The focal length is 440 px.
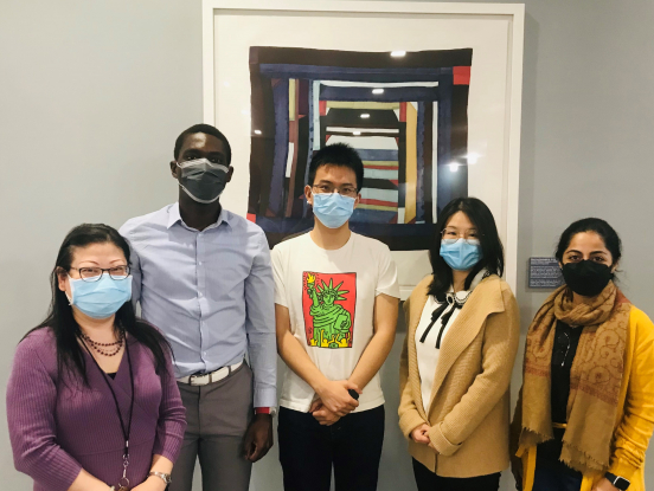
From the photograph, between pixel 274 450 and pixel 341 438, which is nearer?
pixel 341 438

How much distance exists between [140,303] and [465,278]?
1095mm

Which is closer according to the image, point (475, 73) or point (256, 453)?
point (256, 453)

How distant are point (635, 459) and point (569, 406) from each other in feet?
0.74

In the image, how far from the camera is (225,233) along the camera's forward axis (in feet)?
4.80

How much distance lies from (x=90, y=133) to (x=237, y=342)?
114cm

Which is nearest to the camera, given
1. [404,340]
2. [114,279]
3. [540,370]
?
[114,279]

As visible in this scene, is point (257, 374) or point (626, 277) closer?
point (257, 374)

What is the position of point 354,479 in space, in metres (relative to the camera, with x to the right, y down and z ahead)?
(0.10, 0.82, 1.50)

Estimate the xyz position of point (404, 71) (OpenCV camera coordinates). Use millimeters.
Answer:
(333, -742, 1896)

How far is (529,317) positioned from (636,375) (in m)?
0.63

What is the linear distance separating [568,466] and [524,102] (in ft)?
4.75

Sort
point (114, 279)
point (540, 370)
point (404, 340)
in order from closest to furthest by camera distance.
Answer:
point (114, 279), point (540, 370), point (404, 340)

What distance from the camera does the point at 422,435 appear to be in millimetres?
1442

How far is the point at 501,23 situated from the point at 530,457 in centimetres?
172

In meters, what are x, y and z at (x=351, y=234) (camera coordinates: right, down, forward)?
(0.09, -0.04, 1.64)

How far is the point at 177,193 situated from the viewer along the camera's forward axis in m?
1.90

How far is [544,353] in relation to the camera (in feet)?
4.57

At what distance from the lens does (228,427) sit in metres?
1.40

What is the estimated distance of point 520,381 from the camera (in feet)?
6.18

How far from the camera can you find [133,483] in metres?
1.16

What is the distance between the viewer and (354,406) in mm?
1452

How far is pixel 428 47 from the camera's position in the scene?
189cm
